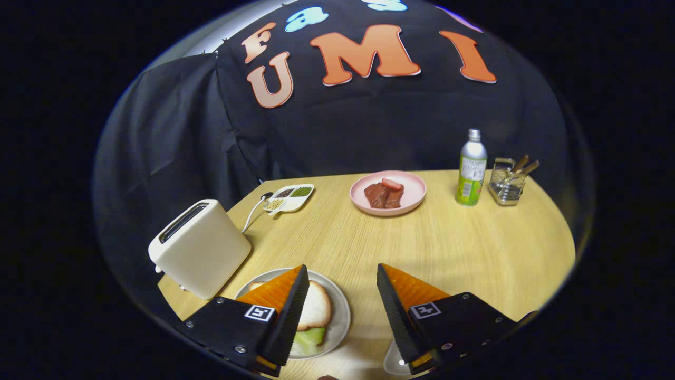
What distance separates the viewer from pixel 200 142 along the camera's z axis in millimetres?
739

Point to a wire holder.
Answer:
(507, 184)

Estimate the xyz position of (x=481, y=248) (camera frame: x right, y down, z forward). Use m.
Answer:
(0.253, 0.109, 0.225)

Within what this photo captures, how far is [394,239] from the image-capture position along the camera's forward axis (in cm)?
31.6

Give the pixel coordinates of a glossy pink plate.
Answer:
(416,192)

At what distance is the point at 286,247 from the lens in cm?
36.4

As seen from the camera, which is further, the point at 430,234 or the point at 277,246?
the point at 277,246

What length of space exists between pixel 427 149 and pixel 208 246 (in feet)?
2.360

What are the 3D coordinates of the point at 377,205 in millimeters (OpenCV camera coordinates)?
(79, 23, 390)

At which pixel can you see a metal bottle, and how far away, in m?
[471, 169], 0.280 m

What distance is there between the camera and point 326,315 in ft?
0.593

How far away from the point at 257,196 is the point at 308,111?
0.477 meters

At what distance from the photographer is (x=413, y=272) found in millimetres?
240

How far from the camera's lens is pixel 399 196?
0.412m

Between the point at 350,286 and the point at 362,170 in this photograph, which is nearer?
the point at 350,286

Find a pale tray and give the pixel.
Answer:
(393, 364)

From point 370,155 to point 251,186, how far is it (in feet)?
2.695

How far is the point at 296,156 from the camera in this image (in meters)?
0.882

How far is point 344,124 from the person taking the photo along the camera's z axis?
641 millimetres

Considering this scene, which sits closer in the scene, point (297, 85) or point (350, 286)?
point (350, 286)

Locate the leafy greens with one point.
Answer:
[311, 338]

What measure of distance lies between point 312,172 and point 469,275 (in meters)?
0.845

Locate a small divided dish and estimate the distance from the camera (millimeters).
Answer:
[290, 198], 543 millimeters
